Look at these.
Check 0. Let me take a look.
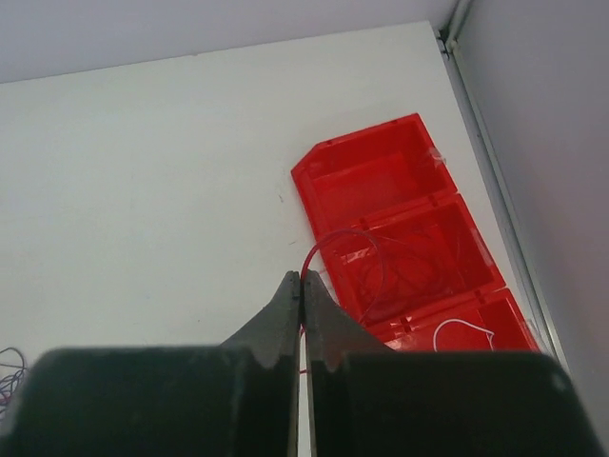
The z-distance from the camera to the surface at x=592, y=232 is 0.416 metres.
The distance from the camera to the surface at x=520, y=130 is 0.518 metres.
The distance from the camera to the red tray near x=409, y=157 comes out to 0.521 metres.
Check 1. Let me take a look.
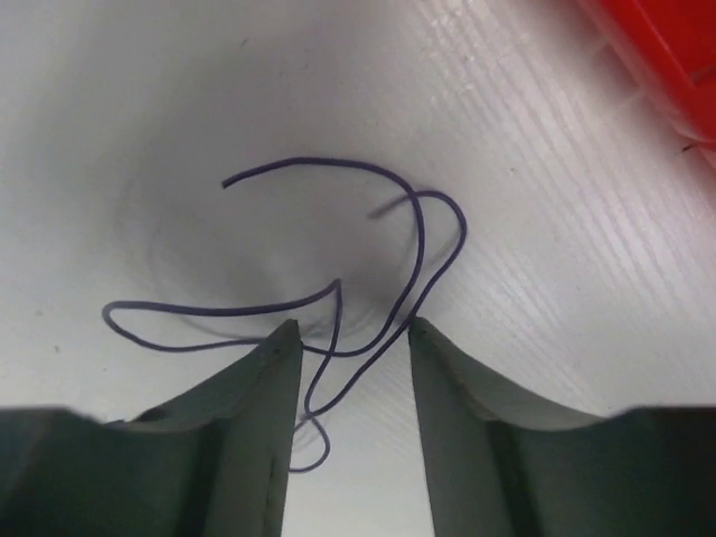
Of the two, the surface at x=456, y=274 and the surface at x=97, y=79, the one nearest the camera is the surface at x=97, y=79.
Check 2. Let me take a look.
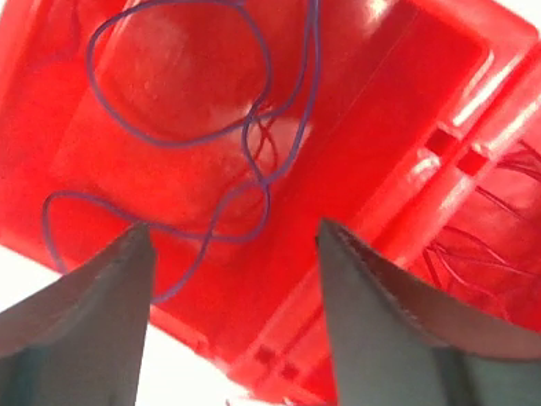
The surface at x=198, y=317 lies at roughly 0.222 metres from the camera.
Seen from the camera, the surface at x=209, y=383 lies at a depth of 0.294 metres.
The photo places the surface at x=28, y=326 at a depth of 0.077 metres.
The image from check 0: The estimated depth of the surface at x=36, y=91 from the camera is 0.604 metres.
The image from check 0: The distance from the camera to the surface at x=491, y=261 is 0.412 metres.
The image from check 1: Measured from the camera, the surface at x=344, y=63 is 0.106 metres away.
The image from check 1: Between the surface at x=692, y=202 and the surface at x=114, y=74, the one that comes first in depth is the surface at x=114, y=74.
